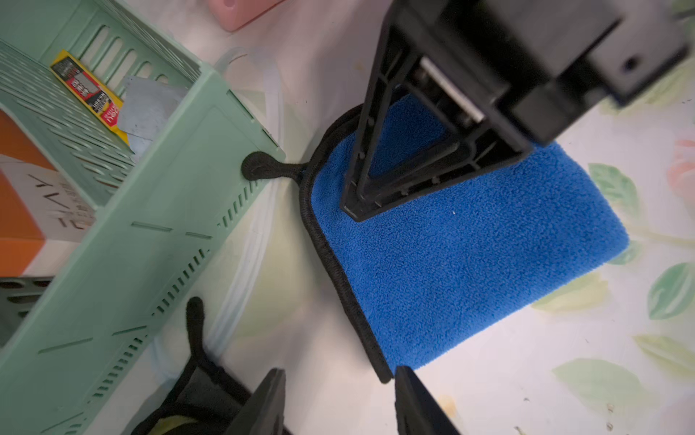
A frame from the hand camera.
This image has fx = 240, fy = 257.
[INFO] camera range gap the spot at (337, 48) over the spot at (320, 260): 3.3 cm.
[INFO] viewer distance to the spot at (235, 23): 20.5 cm.
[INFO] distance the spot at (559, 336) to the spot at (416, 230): 10.9 cm.
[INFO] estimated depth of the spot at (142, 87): 20.1 cm.
